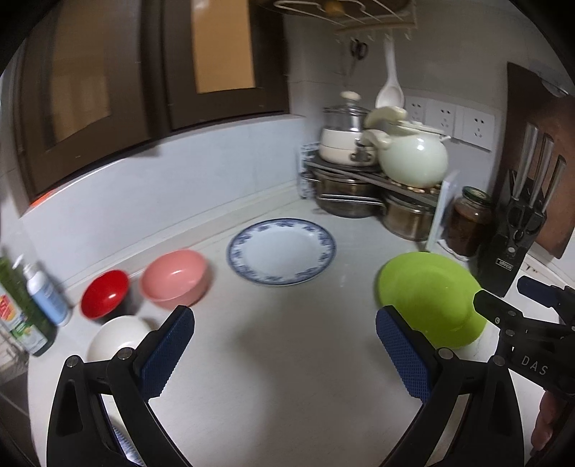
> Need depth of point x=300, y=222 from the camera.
roughly 50.1 centimetres
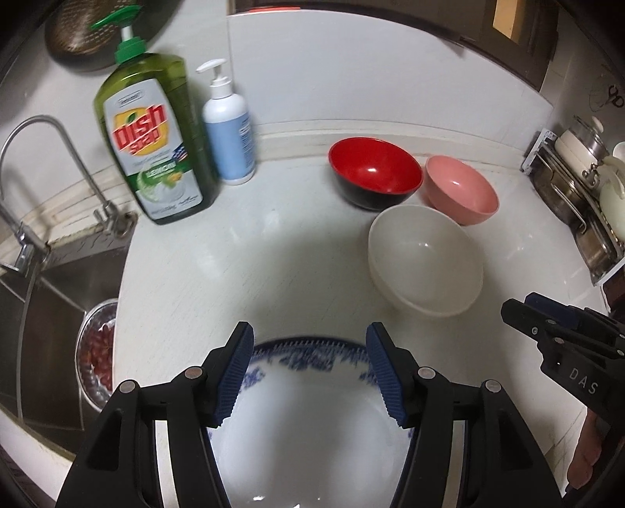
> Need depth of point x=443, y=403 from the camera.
roughly 5.8 centimetres
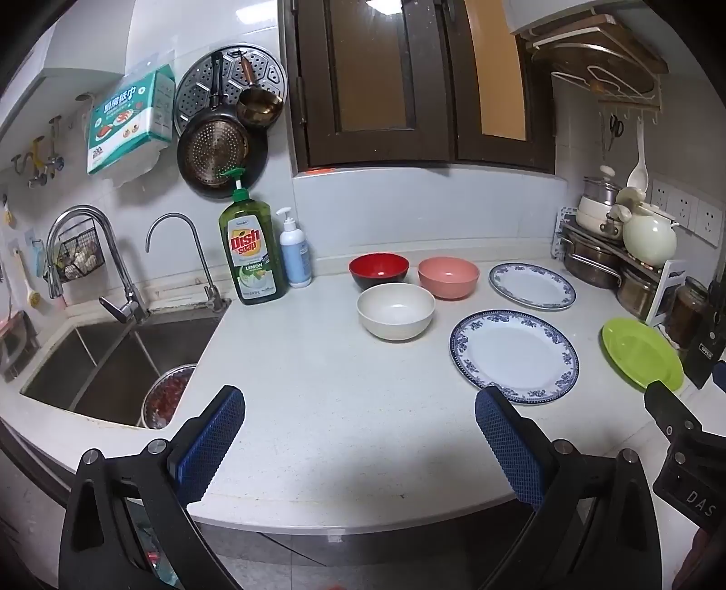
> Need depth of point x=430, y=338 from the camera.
roughly 42.6 centimetres
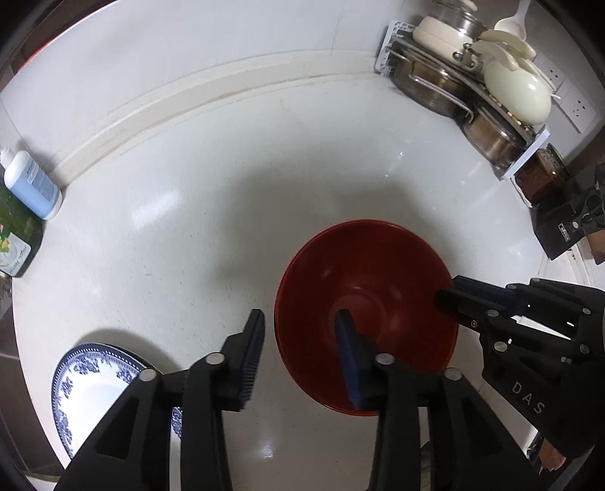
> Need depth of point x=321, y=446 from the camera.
roughly 14.8 centimetres
